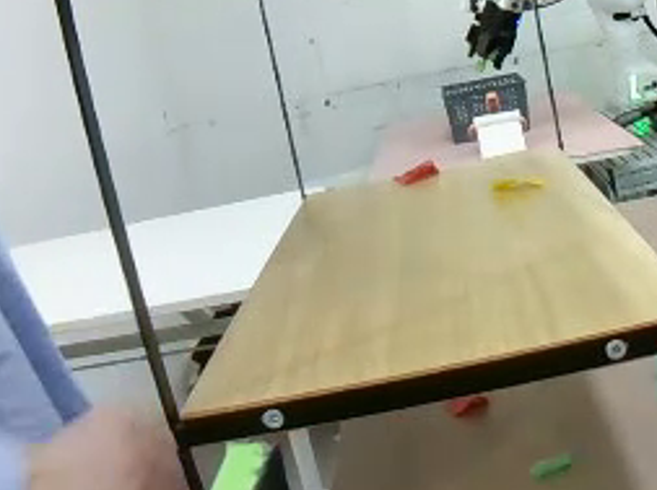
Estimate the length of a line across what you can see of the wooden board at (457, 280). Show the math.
Real size ≈ 19.4 cm
Edges: (231, 326), (646, 243)
Size in pixels = √((646 - 231)² + (326 - 243)²) = 423 px
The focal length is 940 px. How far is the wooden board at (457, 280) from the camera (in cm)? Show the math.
Depth = focal length × real size / size in pixels = 940 × 19.4 / 423 = 43.1 cm
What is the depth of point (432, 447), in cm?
60.8
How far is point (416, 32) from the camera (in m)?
3.61
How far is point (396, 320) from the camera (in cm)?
38.9
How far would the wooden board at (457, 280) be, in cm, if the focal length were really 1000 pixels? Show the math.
Depth = focal length × real size / size in pixels = 1000 × 19.4 / 423 = 45.9 cm
